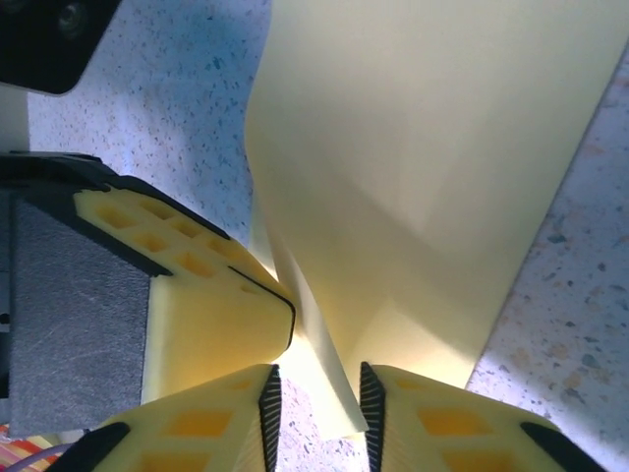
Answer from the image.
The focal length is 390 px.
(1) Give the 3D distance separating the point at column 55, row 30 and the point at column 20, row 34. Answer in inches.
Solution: Looks like 0.4 in.
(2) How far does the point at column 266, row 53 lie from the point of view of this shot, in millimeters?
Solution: 127 mm.
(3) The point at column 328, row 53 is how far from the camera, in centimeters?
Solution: Estimated at 11.1 cm.
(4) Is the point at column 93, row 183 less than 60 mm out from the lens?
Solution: No
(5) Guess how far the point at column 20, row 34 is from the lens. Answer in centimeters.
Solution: Depth: 8.9 cm.
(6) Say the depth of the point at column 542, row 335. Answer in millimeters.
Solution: Maybe 89 mm.
